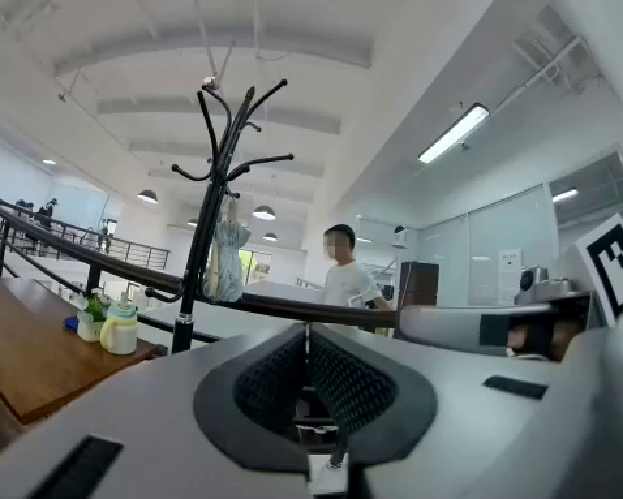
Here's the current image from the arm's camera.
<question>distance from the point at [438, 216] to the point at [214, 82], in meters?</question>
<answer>~3.929 m</answer>
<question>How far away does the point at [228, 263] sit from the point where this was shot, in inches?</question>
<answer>~19.4 in</answer>
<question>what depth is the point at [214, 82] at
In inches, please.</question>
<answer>~59.3 in</answer>
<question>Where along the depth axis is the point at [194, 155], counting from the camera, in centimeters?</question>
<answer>~377.4 cm</answer>
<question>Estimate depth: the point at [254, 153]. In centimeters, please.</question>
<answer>~389.7 cm</answer>
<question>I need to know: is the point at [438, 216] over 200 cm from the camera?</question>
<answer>yes</answer>
